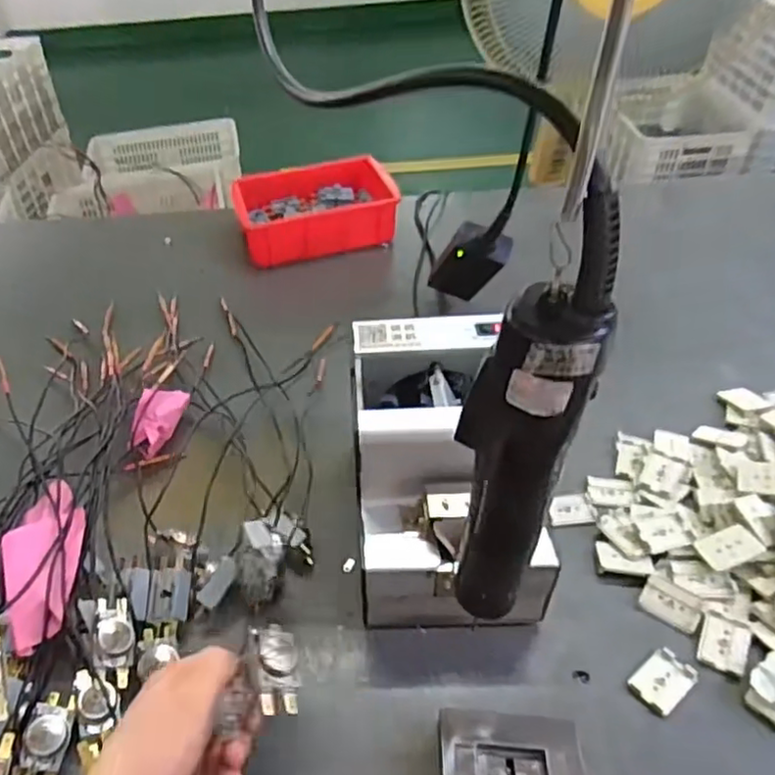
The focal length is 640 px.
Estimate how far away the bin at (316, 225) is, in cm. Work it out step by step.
Edge pixels: (239, 226), (401, 194)
Actual span ≈ 21.6 cm
Span in the image = √((401 − 239)² + (226 − 194)²) = 165 px
Distance = focal length × actual span ÷ span in the image = 640 × 21.6 ÷ 165 = 83.8 cm
